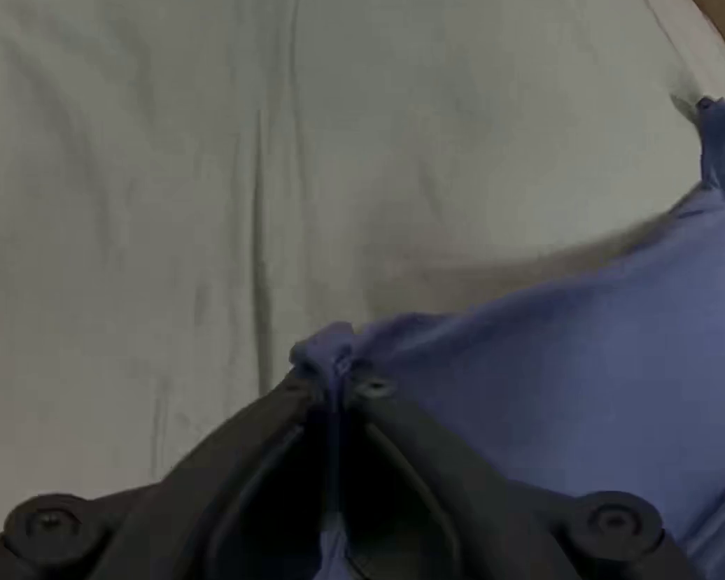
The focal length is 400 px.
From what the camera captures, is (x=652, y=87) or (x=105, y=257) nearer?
(x=105, y=257)

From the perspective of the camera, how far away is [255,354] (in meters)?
0.18

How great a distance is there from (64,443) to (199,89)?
204 mm

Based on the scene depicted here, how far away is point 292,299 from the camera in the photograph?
18.5cm

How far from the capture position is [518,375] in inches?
7.72

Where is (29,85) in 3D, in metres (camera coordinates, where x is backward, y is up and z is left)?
(-0.170, 0.120, 0.216)

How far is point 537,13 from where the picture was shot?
28.9cm

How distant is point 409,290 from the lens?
19.9cm

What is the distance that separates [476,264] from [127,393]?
184 mm

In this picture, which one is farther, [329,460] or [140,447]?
[140,447]

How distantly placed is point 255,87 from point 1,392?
0.723 feet

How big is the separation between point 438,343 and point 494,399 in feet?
0.14

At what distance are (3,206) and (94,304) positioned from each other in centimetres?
8.6

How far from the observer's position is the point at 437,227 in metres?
0.21

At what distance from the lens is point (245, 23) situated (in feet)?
0.70

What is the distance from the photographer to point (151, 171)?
18.0 centimetres

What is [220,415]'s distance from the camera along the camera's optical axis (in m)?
0.17

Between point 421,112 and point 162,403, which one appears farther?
point 421,112

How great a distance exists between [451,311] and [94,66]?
0.26 m

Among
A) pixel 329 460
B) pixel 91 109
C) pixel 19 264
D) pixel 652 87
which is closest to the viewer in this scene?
pixel 329 460

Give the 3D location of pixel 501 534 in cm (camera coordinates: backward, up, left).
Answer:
(-5.3, -3.9, -2.1)

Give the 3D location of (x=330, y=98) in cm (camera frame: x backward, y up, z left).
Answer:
(-21.3, 11.1, 1.8)

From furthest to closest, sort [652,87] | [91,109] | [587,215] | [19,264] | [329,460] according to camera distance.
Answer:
[652,87], [587,215], [91,109], [19,264], [329,460]
